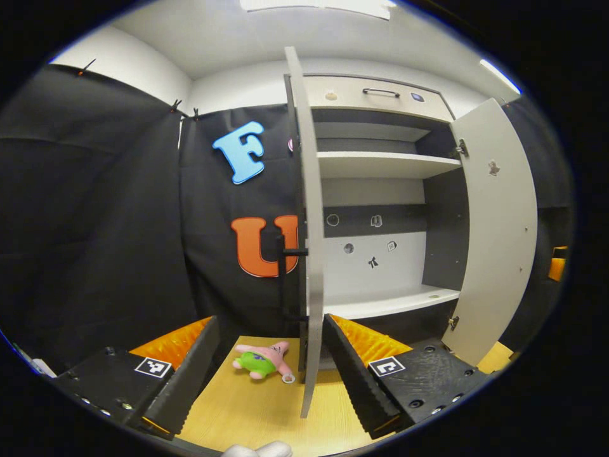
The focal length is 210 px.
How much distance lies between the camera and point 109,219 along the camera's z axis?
45.3 cm

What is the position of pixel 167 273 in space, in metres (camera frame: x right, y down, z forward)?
(-0.571, 0.220, 0.693)

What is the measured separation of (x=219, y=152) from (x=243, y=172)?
0.588 feet

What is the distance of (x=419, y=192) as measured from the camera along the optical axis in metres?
0.671

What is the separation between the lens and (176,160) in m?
0.773

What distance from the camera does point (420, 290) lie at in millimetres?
613

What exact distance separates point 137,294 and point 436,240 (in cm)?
111.0

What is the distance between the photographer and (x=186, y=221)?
2.703ft

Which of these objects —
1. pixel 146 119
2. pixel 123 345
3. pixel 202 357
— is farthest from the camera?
pixel 146 119

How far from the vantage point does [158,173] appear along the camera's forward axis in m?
0.675

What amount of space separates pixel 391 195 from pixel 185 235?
88.9 cm

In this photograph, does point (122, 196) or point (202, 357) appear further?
point (122, 196)

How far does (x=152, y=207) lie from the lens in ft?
2.127

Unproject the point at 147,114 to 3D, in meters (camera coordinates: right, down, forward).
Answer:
(-0.663, -0.590, 0.555)

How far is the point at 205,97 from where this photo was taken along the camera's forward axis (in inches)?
42.80

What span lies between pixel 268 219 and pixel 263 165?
280 millimetres

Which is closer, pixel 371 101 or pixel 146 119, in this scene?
pixel 371 101

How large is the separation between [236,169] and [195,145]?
0.924 ft

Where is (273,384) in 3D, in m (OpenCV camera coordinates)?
(-0.073, 0.557, 0.455)

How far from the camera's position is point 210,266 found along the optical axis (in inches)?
33.34

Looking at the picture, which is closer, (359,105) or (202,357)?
(202,357)

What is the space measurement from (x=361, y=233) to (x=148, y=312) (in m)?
0.878

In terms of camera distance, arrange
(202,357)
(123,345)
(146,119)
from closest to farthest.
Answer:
(202,357) → (123,345) → (146,119)
